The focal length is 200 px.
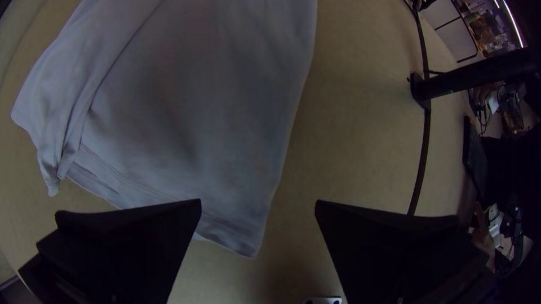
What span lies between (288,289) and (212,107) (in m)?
0.184

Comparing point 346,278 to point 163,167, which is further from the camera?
point 163,167

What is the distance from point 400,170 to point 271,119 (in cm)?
16.1

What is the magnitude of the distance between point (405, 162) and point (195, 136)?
0.739 ft

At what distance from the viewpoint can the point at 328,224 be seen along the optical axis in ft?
0.295

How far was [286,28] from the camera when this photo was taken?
0.539ft

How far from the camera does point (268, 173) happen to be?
15.7 cm

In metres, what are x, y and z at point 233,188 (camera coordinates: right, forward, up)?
(-0.019, 0.152, -0.027)

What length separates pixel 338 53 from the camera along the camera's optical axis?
17.2 centimetres

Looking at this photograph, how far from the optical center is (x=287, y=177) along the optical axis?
15.9 centimetres

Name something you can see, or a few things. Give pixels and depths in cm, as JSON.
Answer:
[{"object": "shirt", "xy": [198, 112], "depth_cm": 15.0}]

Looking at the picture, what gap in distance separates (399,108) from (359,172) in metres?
0.102

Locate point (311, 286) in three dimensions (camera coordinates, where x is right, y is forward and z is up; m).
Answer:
(0.055, 0.159, -0.135)

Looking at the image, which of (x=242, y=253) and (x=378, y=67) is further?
(x=378, y=67)

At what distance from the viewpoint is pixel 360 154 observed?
17.0cm

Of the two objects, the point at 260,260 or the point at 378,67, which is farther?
the point at 378,67

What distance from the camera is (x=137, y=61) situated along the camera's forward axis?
142 mm

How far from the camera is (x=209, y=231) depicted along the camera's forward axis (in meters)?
0.147
